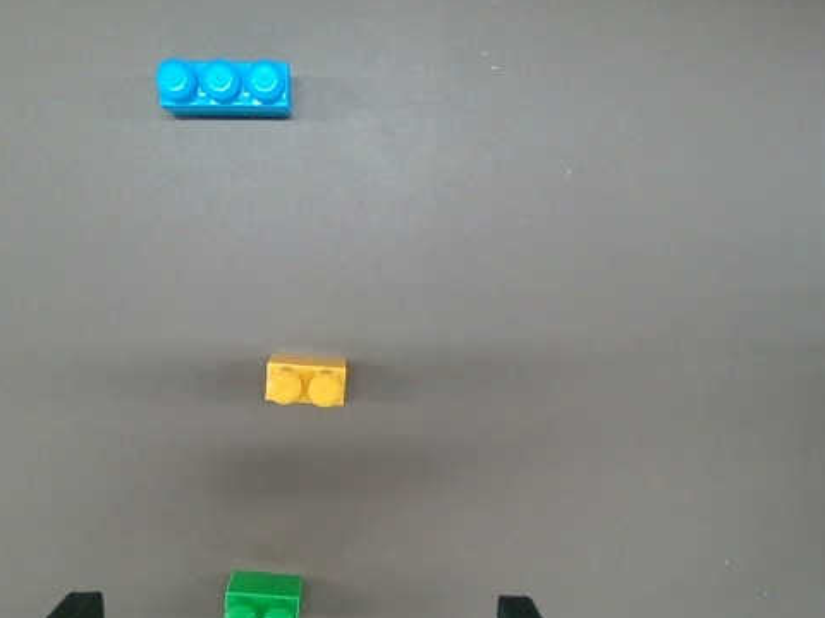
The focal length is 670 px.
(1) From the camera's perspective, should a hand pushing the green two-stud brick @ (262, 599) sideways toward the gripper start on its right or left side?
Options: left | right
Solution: left
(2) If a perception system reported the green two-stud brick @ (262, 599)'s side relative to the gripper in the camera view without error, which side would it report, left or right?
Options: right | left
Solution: left
